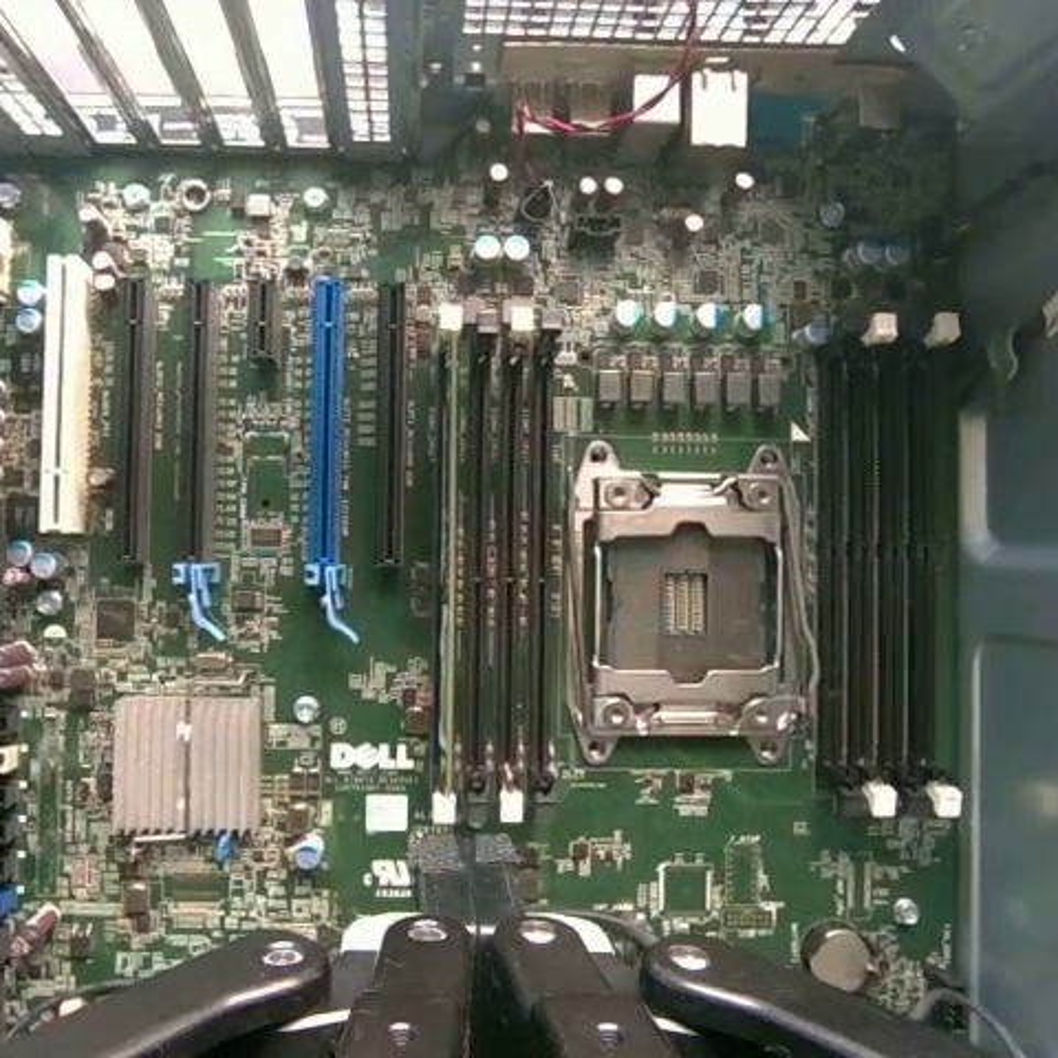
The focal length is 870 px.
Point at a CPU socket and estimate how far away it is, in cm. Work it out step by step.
Pixel: (684, 644)
Opposite edges: (685, 474), (685, 735)
Apparent span = 735 - 474 = 261 px
Actual span ~ 8.3 cm
Distance = focal length * actual span / apparent span = 870 * 8.3 / 261 = 27.7 cm
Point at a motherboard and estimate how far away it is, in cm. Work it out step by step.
Pixel: (490, 494)
Opposite edges: (6, 568), (951, 563)
Apparent span = sqrt((951 - 6)**2 + (568 - 563)**2) = 945 px
Actual span ~ 30.5 cm
Distance = focal length * actual span / apparent span = 870 * 30.5 / 945 = 28.1 cm
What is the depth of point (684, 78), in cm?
25.9
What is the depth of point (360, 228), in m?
0.285
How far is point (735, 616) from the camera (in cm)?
28.1
